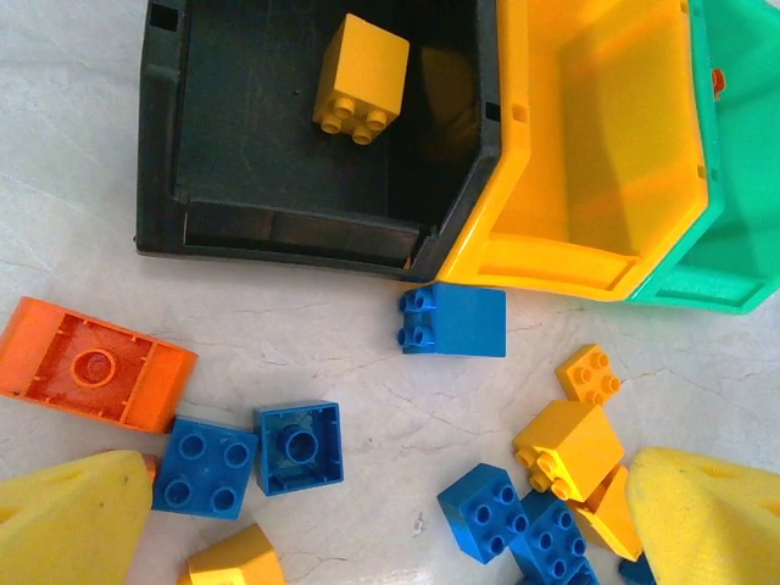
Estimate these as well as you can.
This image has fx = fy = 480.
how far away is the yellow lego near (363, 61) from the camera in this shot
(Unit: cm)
20.8 centimetres.
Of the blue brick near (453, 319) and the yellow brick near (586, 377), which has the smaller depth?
The blue brick.
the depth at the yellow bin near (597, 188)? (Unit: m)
0.274 metres.
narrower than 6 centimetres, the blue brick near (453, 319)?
Yes.
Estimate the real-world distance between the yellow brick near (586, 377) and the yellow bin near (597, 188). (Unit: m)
0.108 metres.
